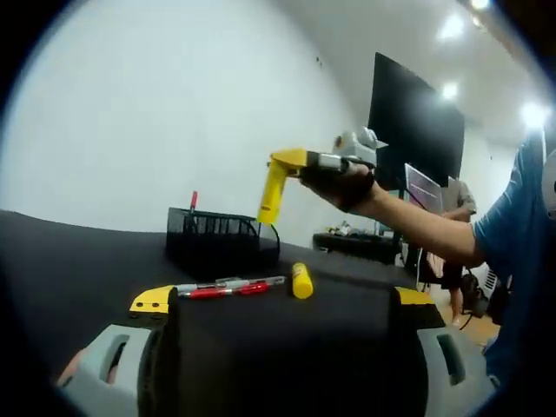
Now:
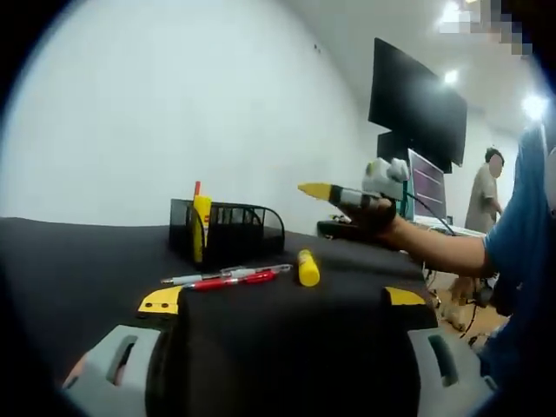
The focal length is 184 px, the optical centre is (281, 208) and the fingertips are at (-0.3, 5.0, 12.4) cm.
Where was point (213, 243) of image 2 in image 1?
[209, 253]
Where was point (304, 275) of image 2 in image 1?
[298, 288]
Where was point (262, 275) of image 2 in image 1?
[256, 287]
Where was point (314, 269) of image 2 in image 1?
[308, 282]
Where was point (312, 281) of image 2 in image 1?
[305, 293]
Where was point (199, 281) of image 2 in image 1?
[194, 290]
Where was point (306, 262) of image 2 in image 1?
[300, 275]
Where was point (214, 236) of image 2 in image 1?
[210, 246]
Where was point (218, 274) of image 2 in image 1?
[213, 284]
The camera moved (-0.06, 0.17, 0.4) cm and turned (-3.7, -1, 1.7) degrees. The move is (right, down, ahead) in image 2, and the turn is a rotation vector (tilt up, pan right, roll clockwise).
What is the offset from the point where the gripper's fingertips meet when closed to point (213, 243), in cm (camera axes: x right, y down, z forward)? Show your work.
Match in image 1: (209, 253)
Lens distortion: small
With the camera's turn undone = (209, 253) rotated by (3.7, 1, -1.7) degrees = (215, 242)
Disparity in x = 215 − 213 = 2 px, too small to triangulate
Estimated depth ≈ 31.6 cm
Right of the camera ≈ -12.4 cm
Down from the camera ≈ 6.5 cm
Offset = (right, down, depth) − fingertips = (-12.4, 6.5, 31.6) − (-0.3, 5.0, 12.4) = (-12.1, 1.5, 19.2) cm
Is that point where the fingertips would close? no
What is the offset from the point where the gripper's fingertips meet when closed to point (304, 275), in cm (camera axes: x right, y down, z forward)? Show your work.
Match in image 1: (298, 288)
Lens distortion: small
With the camera's turn undone = (298, 288) rotated by (3.7, 1, -1.7) degrees = (303, 274)
Disparity in x = 303 − 304 = -1 px, too small to triangulate
Estimated depth ≈ 24.6 cm
Right of the camera ≈ 3.3 cm
Down from the camera ≈ 9.5 cm
Offset = (right, down, depth) − fingertips = (3.3, 9.5, 24.6) − (-0.3, 5.0, 12.4) = (3.6, 4.5, 12.2) cm
Is that point where the fingertips would close? no
